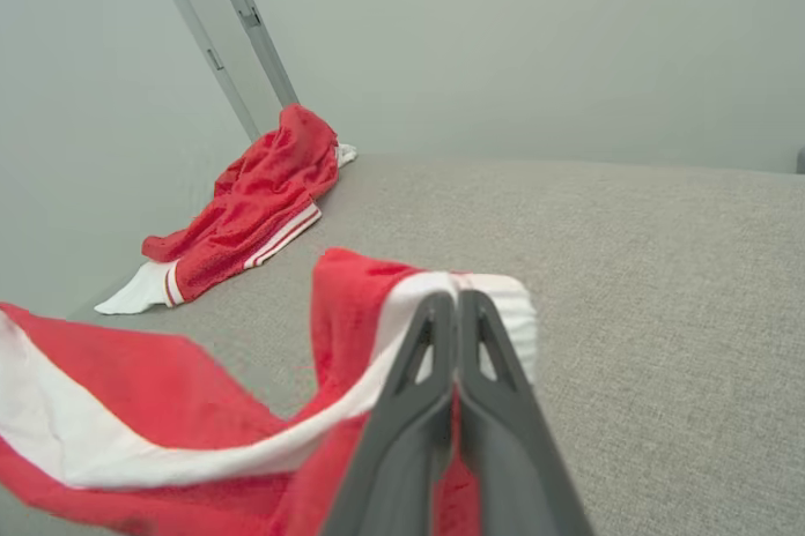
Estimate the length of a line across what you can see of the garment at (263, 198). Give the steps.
Real size ≈ 26.9 cm
Opposite edges: (144, 310), (334, 133)
Size in pixels = √((334 − 144)² + (310 − 133)²) = 260 px
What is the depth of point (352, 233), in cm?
49.4
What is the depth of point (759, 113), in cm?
64.6
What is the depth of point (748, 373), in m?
0.26
